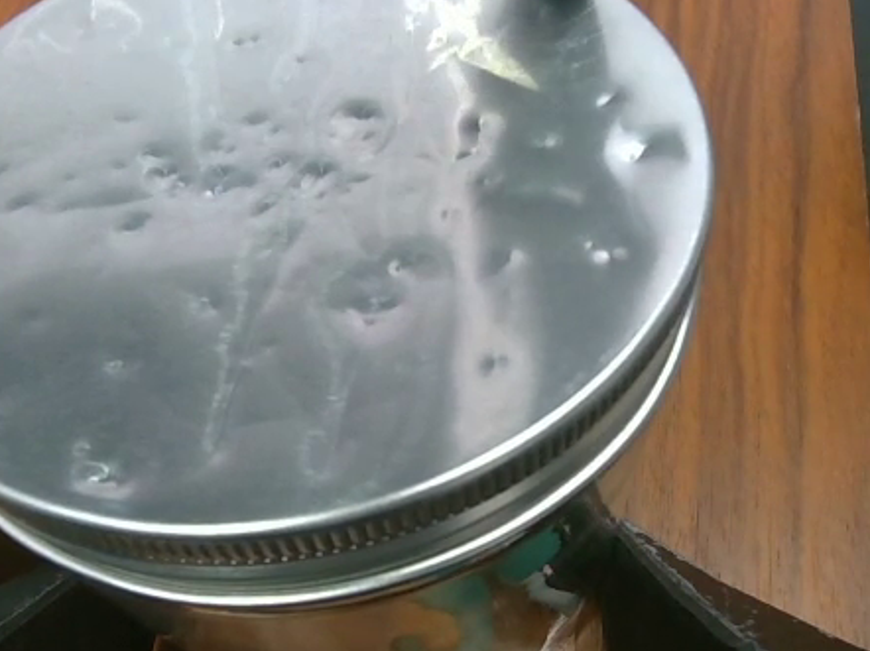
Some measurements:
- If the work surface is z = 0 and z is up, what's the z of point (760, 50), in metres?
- 0.000 m
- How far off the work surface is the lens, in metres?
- 0.149 m
